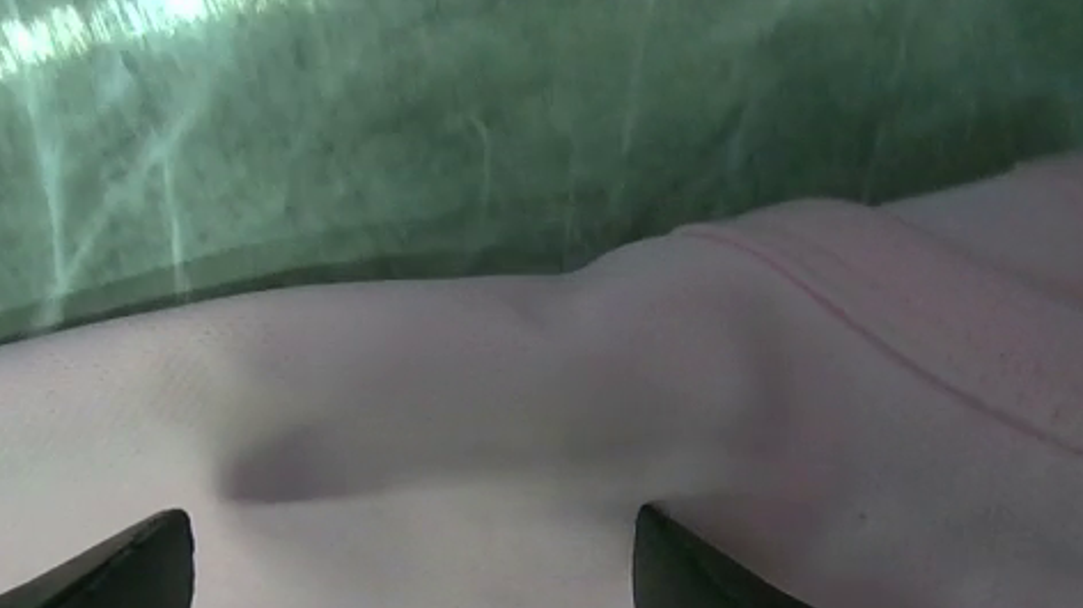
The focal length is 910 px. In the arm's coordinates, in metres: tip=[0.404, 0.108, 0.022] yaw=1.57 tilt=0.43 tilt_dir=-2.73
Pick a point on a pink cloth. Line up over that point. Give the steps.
Pink cloth: at (893, 402)
Going straight down, the gripper lands at: (414, 519)
Offset right in the image: about 0.070 m
Offset up in the image: about 0.029 m
Image right, in the arm's axes = (cos(yaw), sin(yaw)) = (cos(1.57), sin(1.57)) = (0.001, 1.000)
Image up, in the arm's axes = (-sin(yaw), cos(yaw)) = (-1.000, 0.001)
Move = offset right * image right + offset up * image up = 0.070 * (0.001, 1.000) + 0.029 * (-1.000, 0.001) = (-0.029, 0.070) m
Target = tip + move = (0.404, 0.108) + (-0.029, 0.070) = (0.375, 0.178) m
Length of the move = sqrt((-0.029)^2 + 0.070^2) = 0.076 m
Already lined up (within 0.02 m)? 0.076 >= 0.02, so no
